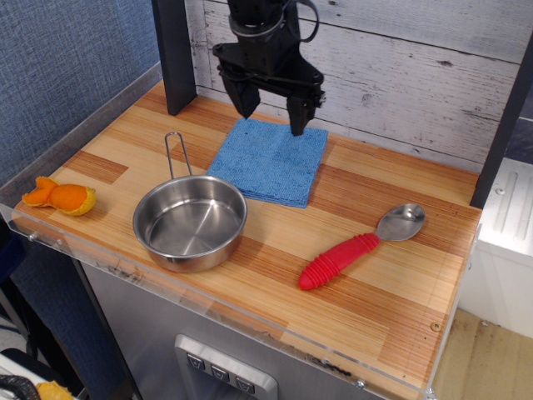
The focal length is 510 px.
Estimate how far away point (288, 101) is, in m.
0.41
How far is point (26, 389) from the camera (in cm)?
25.8
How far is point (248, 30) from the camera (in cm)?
36.3
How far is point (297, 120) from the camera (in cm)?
42.2
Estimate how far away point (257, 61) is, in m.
0.39
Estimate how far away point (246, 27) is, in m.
0.36
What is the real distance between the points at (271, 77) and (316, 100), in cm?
4.0
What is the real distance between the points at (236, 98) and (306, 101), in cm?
7.1
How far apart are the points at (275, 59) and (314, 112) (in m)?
0.07
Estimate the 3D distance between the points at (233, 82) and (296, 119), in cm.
6.2
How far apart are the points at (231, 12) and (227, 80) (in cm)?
7.8
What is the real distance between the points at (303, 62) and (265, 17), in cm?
5.9
